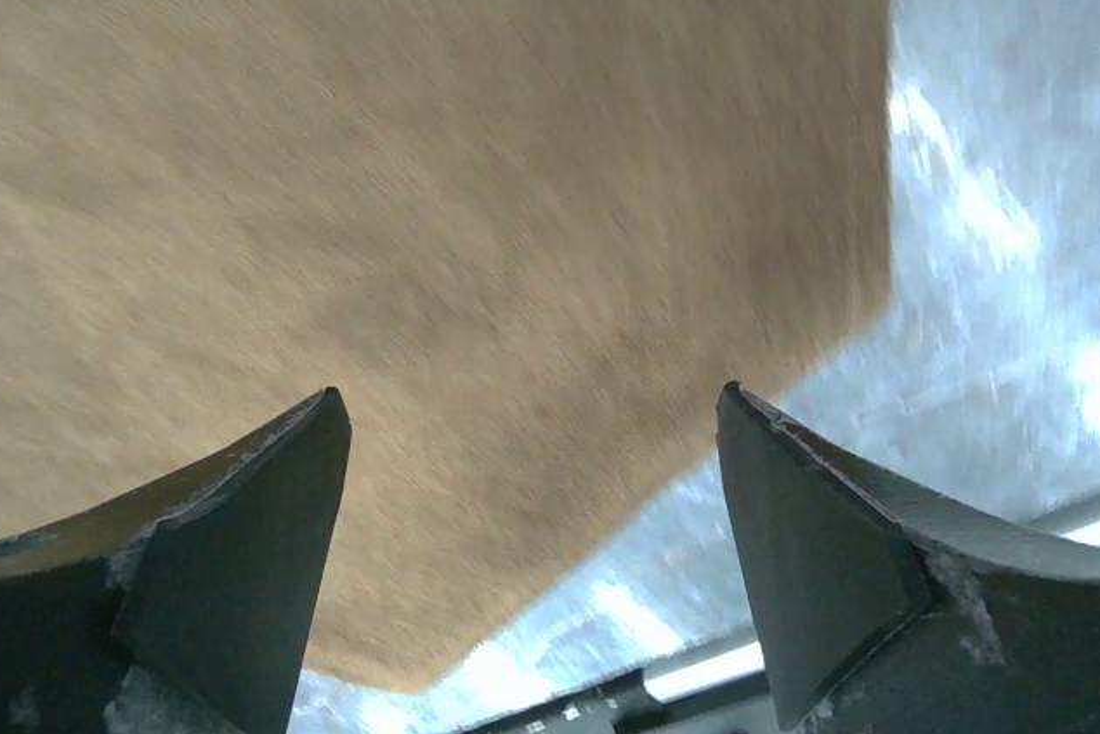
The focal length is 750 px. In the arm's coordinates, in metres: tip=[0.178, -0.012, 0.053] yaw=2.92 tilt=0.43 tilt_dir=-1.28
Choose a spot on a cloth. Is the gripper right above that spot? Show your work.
Cloth: at (432, 155)
Going straight down, the gripper lands at: (577, 290)
Error right in the image ≈ -0.037 m
Error up in the image ≈ 0.034 m
Image right, in the arm's axes = (cos(yaw), sin(yaw)) = (cos(2.92), sin(2.92)) = (-0.976, 0.220)
Image up, in the arm's axes = (-sin(yaw), cos(yaw)) = (-0.220, -0.976)
Move = error right × image right + error up × image up = -0.037 × (-0.976, 0.220) + 0.034 × (-0.220, -0.976) = (0.029, -0.041) m
Target = tip + move = (0.178, -0.012) + (0.029, -0.041) = (0.207, -0.053) m
Length of the move = √(0.029² + (-0.041)²) = 0.050 m
Lined up (within 0.02 m)? 0.050 ≥ 0.02, so no
